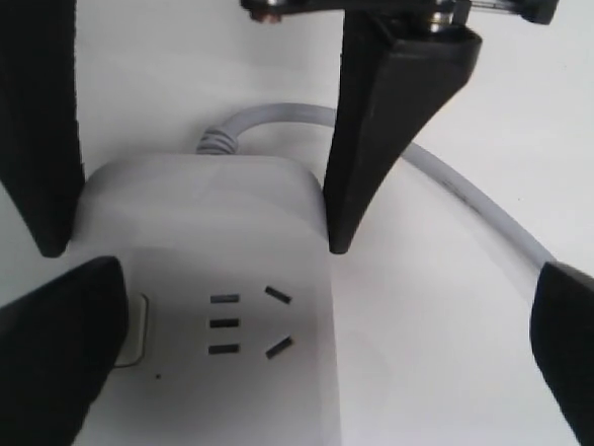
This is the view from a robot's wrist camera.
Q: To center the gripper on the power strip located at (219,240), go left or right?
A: left
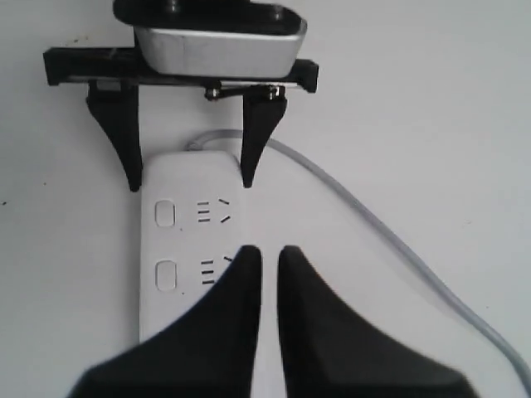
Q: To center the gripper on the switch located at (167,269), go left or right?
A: left
